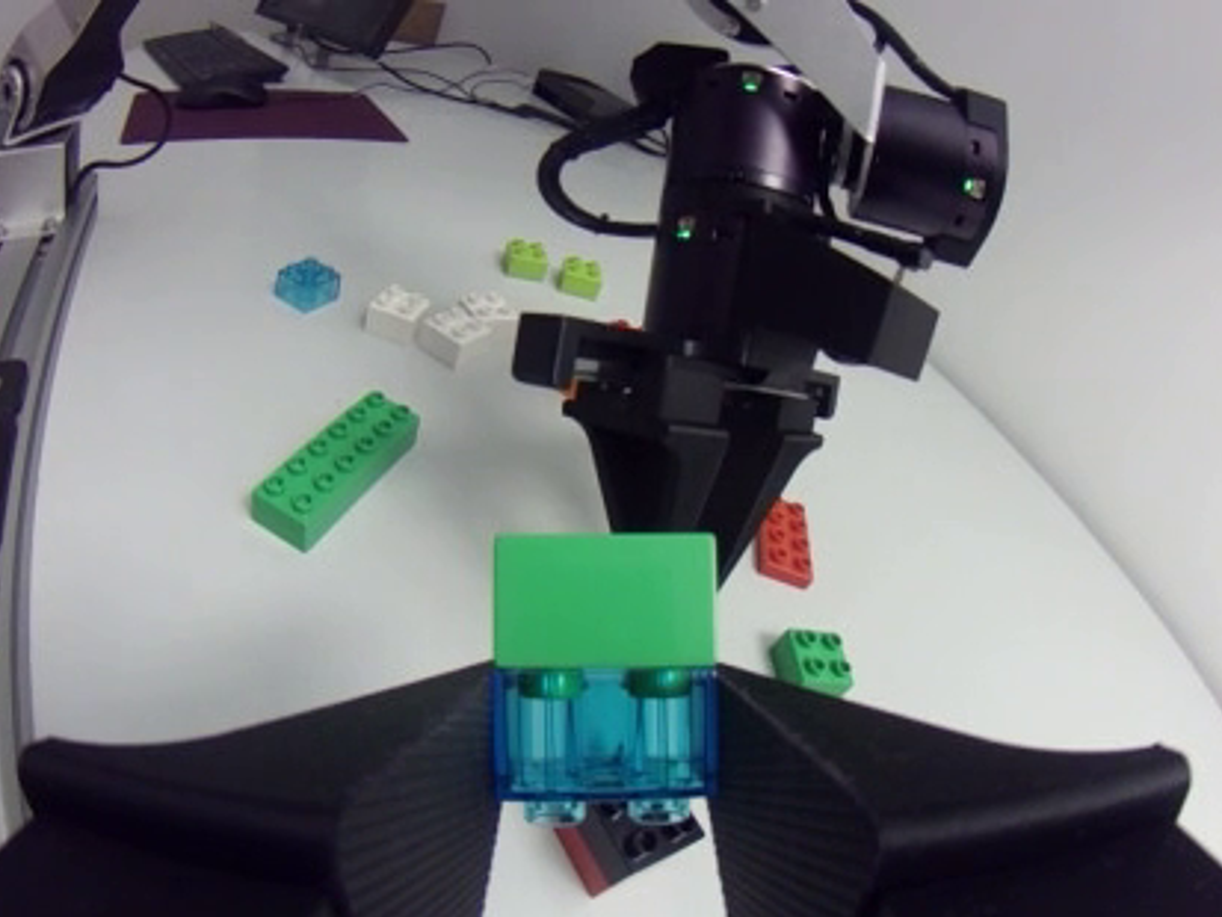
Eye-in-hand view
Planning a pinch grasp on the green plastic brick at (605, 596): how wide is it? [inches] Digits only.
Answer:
0.8
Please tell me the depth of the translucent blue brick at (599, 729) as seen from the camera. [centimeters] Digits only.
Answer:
9.5
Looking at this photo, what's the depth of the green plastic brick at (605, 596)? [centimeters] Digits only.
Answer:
9.8
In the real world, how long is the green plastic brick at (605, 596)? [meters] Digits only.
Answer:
0.033
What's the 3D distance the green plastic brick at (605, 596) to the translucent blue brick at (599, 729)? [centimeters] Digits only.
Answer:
2.0
